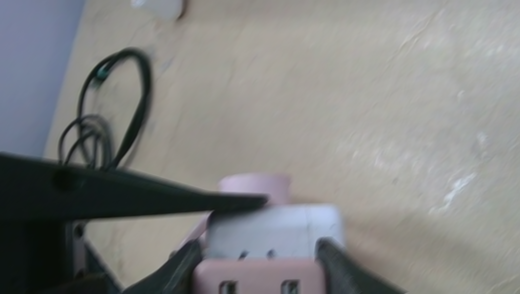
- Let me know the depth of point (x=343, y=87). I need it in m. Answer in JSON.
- {"result_m": 0.280}
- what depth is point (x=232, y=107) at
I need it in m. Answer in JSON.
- {"result_m": 0.362}
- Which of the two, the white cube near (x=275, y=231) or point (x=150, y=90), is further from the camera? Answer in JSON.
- {"result": "point (x=150, y=90)"}
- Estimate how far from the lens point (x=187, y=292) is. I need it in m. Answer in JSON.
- {"result_m": 0.108}
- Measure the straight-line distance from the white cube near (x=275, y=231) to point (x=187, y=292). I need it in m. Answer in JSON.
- {"result_m": 0.062}
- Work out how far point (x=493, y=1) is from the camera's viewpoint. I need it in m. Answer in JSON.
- {"result_m": 0.220}
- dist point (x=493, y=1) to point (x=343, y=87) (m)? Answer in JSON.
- {"result_m": 0.099}
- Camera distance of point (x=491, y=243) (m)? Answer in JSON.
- {"result_m": 0.197}
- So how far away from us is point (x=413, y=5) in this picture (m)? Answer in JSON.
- {"result_m": 0.253}
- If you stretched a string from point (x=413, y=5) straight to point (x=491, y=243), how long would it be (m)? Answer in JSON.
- {"result_m": 0.149}
